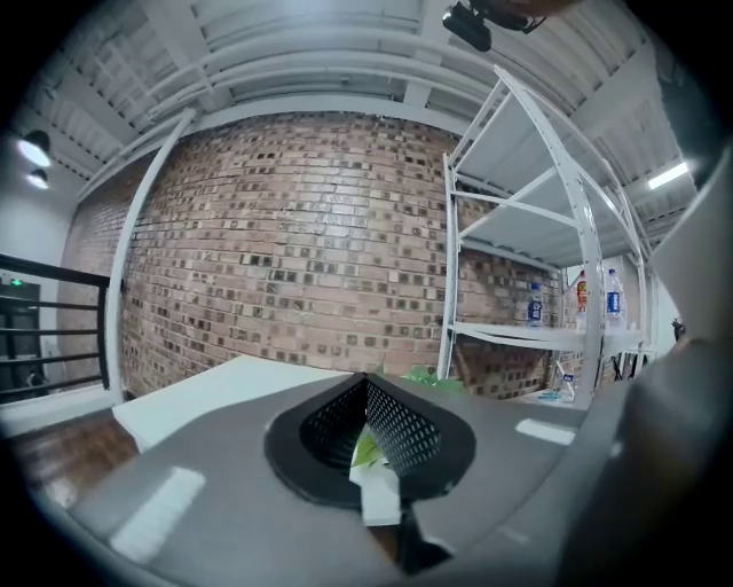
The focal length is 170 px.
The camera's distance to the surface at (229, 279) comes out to 29 inches.
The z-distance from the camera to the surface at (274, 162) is 32 inches.
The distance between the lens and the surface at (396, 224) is 32 inches.
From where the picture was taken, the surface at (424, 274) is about 31 inches away.
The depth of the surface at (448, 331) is 28 inches.
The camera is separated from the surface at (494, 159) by 26 inches.
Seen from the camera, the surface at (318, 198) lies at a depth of 31 inches.
